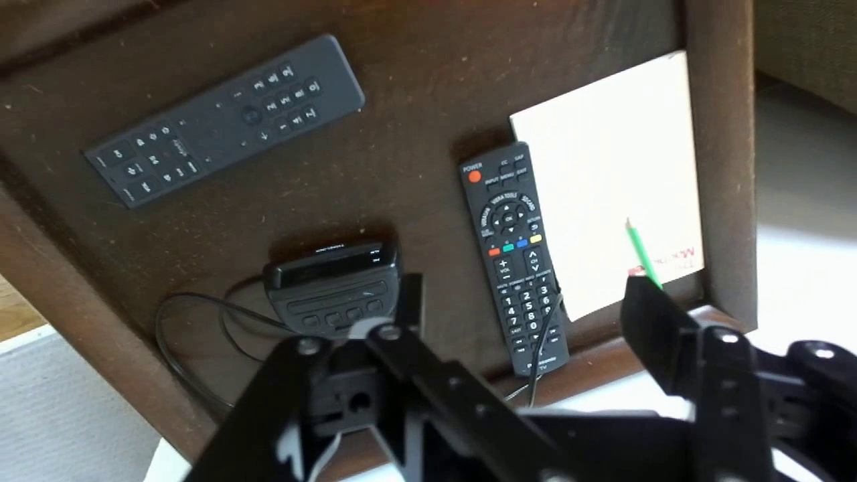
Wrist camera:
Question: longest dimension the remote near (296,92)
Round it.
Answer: 17 cm

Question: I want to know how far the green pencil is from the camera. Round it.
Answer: 39 cm

